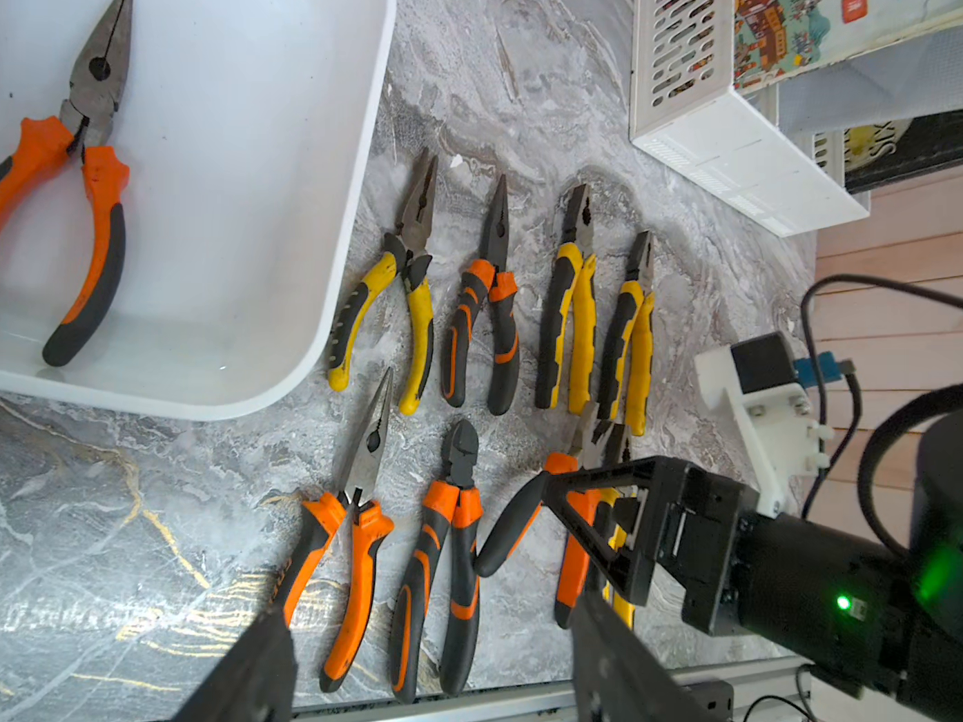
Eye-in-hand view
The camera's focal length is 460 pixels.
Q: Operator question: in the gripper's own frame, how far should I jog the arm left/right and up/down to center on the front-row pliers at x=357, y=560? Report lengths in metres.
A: 0.04 metres left; 0.13 metres down.
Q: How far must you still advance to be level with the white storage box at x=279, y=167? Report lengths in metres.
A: 0.21 metres.
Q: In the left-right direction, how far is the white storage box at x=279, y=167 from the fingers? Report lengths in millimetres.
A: 86 millimetres left.
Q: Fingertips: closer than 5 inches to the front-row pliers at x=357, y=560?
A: No.
